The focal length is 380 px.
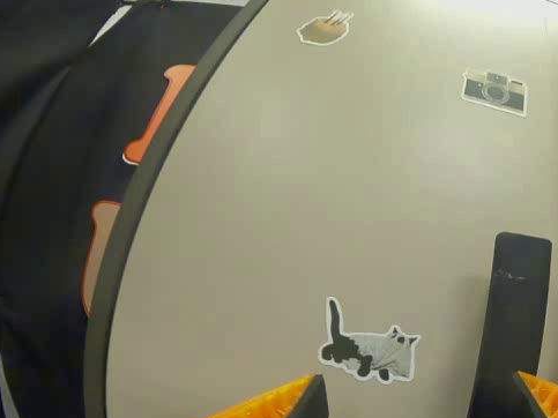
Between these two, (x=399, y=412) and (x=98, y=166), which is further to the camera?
(x=98, y=166)

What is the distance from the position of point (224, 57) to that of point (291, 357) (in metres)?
0.24

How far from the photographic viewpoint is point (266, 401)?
4.72 inches

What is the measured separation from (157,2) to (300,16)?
934 mm

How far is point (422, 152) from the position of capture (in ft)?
0.69

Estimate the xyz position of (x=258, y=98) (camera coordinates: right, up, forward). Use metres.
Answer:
(-0.018, 0.083, 0.242)

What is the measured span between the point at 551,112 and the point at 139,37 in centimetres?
101.7

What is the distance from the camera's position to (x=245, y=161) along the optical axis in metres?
0.23

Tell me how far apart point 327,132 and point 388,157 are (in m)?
0.04

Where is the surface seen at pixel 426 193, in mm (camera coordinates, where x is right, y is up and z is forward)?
(84, 10, 199)

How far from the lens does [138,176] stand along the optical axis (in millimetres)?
238

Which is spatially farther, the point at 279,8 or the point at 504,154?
the point at 279,8

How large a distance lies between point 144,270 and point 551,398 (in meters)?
0.22

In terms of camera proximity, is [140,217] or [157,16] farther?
[157,16]

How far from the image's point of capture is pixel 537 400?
0.09 meters

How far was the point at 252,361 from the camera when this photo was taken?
185 mm

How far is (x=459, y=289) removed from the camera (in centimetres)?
17.7

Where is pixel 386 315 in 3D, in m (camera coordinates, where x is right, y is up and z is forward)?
(0.053, -0.064, 0.179)

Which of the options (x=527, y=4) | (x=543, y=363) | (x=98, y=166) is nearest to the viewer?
(x=543, y=363)

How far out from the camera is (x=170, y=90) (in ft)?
2.66

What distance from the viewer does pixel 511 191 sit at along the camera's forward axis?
19.0 cm

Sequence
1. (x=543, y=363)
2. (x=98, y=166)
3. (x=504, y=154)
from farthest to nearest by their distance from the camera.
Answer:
1. (x=98, y=166)
2. (x=504, y=154)
3. (x=543, y=363)

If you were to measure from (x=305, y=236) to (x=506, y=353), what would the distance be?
123mm
